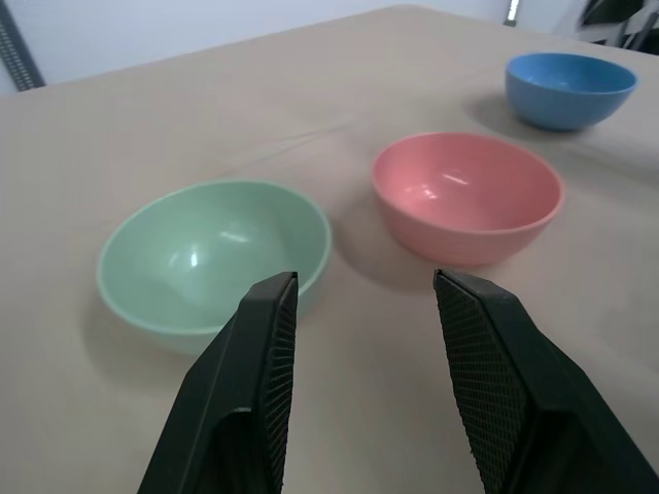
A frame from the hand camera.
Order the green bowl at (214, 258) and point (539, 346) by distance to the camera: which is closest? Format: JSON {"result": "point (539, 346)"}
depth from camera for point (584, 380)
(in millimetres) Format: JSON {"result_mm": 62}
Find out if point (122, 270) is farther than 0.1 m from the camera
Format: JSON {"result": true}
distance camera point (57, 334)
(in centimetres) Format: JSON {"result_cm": 25.5}
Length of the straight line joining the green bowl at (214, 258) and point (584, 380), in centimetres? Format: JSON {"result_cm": 26.3}
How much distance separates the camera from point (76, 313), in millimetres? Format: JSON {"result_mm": 269}
